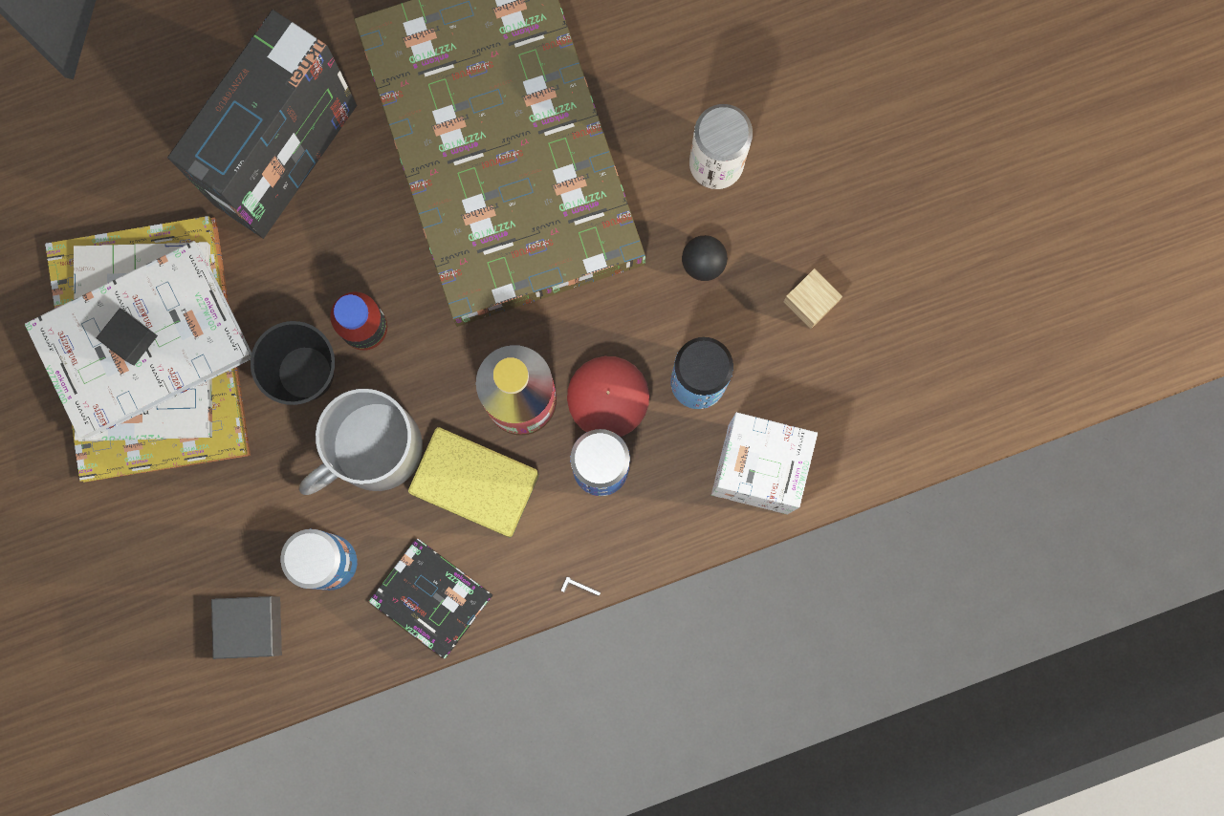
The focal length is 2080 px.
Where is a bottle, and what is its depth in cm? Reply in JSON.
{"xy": [359, 321], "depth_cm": 190.2}
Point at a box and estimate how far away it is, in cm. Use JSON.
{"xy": [500, 150], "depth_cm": 197.1}
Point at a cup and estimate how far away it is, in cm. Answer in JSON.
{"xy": [293, 363], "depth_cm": 200.1}
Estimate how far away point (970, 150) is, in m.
2.026
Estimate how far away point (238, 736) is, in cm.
197.0
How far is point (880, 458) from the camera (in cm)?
199.6
